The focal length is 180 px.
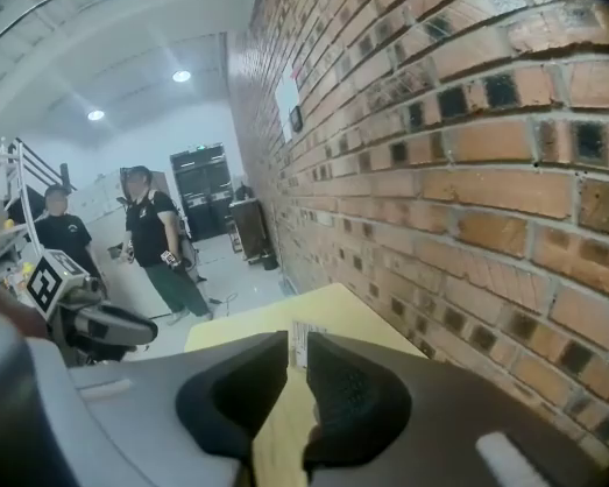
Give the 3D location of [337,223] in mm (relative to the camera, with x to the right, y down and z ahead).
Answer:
(114, -72, 611)

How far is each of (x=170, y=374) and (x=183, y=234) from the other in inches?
74.48

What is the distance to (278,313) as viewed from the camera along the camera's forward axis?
1.897ft

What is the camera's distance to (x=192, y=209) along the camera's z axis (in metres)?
4.80

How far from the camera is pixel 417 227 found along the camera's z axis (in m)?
0.31

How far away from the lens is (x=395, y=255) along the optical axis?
385 millimetres

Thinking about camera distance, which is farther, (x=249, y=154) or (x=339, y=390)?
(x=249, y=154)

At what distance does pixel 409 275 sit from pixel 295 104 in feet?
2.45

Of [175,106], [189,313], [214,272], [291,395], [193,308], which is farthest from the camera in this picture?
[175,106]

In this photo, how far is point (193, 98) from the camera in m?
3.86

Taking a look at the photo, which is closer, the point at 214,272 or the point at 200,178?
the point at 214,272

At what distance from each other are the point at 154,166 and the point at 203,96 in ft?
8.48

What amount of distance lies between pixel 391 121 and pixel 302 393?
581 millimetres

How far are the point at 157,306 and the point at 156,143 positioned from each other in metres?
5.02

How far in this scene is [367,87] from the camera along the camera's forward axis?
29.4cm

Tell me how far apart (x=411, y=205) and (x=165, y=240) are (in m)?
1.66

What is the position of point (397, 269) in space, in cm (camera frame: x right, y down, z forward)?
(22.0, 6.1, 38.8)

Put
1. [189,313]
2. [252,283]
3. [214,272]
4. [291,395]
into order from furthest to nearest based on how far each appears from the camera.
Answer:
[214,272] > [252,283] > [189,313] > [291,395]

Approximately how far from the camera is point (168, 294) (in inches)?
57.88

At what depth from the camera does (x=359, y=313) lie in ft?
1.72

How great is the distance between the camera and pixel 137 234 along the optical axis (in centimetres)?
114.0

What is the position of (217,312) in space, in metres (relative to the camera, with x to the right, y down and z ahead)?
(-0.964, 0.769, 1.748)

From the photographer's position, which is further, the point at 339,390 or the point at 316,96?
the point at 316,96
